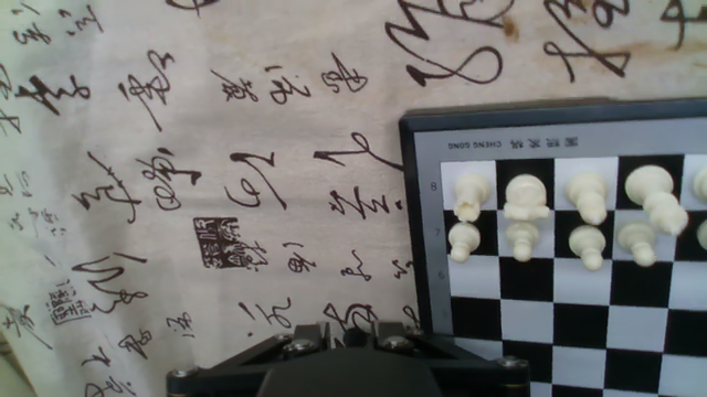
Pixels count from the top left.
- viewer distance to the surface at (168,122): 25.8 cm
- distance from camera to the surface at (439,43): 20.6 cm
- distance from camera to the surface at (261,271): 28.3 cm
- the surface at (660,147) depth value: 18.5 cm
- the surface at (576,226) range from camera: 20.6 cm
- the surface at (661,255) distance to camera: 20.1 cm
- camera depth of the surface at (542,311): 22.6 cm
